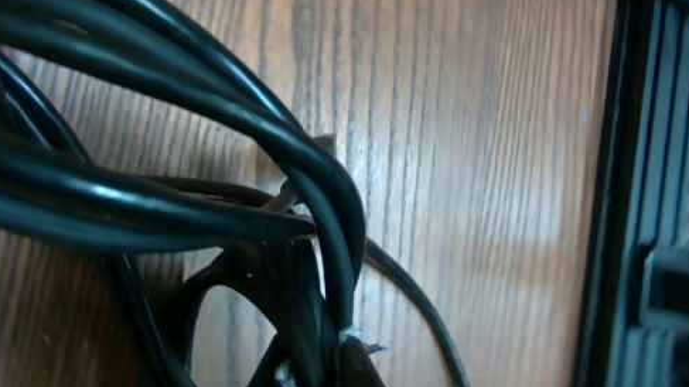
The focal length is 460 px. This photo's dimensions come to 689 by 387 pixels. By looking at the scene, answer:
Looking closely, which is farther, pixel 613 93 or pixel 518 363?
pixel 613 93

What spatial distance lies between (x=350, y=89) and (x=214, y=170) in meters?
0.06

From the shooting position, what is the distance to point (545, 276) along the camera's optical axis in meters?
0.23

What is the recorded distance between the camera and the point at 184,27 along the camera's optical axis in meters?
0.06

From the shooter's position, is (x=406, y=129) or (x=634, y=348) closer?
(x=406, y=129)

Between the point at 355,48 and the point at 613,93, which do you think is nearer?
the point at 355,48

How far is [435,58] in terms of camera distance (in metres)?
0.19

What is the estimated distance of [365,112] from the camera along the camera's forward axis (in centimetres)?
17.3

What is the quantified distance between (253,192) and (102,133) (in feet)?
0.15

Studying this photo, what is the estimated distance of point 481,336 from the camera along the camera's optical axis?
8.31 inches

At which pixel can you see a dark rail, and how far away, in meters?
(637, 225), 0.243 meters

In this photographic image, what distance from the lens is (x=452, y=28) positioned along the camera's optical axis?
0.20 meters

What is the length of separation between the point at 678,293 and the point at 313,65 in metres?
0.22

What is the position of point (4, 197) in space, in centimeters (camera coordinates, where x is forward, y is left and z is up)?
(5.1, 3.9, 0.0)

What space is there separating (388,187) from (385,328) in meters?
0.06

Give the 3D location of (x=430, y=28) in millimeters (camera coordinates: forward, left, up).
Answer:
(188, -35, 67)

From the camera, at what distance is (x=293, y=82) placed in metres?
0.16

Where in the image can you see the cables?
[157,98]

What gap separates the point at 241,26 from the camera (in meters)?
0.15
